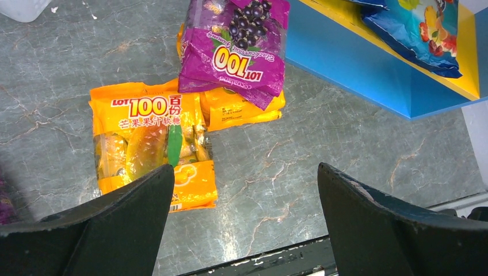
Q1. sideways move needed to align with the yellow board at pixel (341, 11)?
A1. Roughly 13.7 cm right for the yellow board at pixel (341, 11).

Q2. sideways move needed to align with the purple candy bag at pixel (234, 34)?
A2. Roughly 1.3 cm left for the purple candy bag at pixel (234, 34).

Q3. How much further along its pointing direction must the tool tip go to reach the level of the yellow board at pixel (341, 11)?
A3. About 28.2 cm.

